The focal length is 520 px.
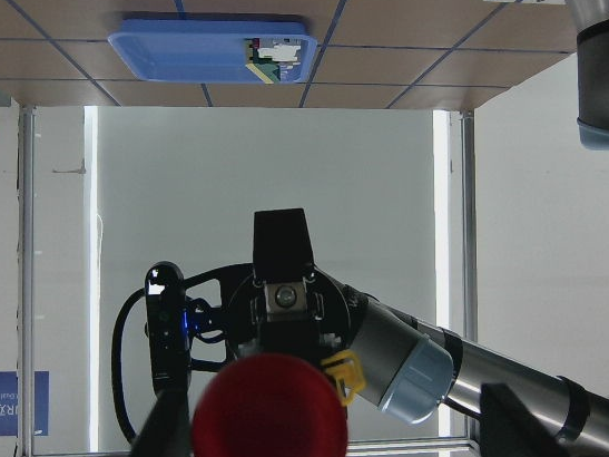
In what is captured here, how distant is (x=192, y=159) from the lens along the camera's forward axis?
2.355 meters

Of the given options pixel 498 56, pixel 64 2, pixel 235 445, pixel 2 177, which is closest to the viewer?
pixel 235 445

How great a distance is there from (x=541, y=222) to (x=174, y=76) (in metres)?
2.055

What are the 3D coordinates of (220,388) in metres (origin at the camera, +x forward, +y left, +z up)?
(0.136, 0.022, -0.042)

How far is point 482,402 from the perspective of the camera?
14.8 cm

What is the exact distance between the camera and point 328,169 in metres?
2.391

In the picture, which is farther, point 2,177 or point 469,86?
point 2,177

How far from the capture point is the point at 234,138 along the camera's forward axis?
236.3cm

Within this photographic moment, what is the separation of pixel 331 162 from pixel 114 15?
1.666 meters

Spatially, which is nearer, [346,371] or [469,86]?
[346,371]

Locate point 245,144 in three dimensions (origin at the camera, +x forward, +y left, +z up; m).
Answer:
(2.367, 0.271, 0.387)

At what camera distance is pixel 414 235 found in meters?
2.424

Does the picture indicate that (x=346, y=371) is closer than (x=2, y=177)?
Yes

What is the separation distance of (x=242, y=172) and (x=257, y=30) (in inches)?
62.44

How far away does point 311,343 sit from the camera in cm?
23.0

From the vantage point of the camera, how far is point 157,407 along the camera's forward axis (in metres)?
0.136

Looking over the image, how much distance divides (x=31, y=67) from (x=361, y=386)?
40.10 inches

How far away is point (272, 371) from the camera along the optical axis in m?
0.141

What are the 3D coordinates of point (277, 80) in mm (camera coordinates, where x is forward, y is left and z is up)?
(994, 52, 286)

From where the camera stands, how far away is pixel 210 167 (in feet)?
7.747

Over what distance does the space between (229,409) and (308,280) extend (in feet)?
0.373

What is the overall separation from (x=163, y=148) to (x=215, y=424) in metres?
2.338

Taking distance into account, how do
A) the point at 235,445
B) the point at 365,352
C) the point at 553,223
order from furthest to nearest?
the point at 553,223
the point at 365,352
the point at 235,445
